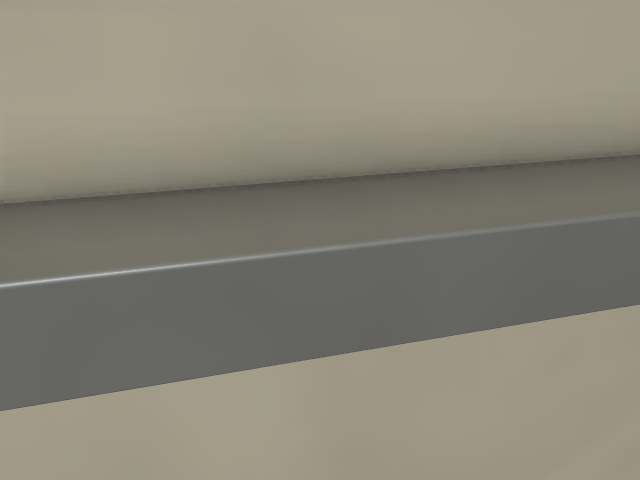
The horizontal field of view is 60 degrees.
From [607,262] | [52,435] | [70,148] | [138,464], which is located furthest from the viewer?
[138,464]

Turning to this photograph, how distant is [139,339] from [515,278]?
200mm

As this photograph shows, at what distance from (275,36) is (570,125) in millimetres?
188

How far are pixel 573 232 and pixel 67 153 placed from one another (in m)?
0.257

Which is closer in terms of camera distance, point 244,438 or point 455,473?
point 244,438

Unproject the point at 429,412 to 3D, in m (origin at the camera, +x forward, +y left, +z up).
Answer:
(0.492, -0.097, -0.154)

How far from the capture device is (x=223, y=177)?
0.285 metres

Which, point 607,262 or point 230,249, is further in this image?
point 607,262

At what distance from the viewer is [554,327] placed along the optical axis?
462 millimetres

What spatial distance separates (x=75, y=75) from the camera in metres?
0.234

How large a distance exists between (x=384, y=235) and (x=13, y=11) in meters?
0.180

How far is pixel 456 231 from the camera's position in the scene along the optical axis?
0.895 ft

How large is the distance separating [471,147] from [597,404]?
1.310 ft

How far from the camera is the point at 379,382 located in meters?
0.441

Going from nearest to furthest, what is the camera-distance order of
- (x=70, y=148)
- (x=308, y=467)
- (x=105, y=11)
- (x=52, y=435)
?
(x=105, y=11), (x=70, y=148), (x=52, y=435), (x=308, y=467)

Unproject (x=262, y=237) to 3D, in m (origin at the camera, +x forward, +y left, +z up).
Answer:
(0.255, 0.027, 0.001)

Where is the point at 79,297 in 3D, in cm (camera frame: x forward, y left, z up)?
(23.2, 10.1, -2.4)

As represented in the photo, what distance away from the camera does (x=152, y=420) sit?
39.2 centimetres

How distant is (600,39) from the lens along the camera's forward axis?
0.971 ft

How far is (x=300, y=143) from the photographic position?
285mm

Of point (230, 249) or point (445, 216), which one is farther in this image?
point (445, 216)

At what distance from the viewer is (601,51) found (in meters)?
0.301

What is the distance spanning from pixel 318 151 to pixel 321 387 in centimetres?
20.7
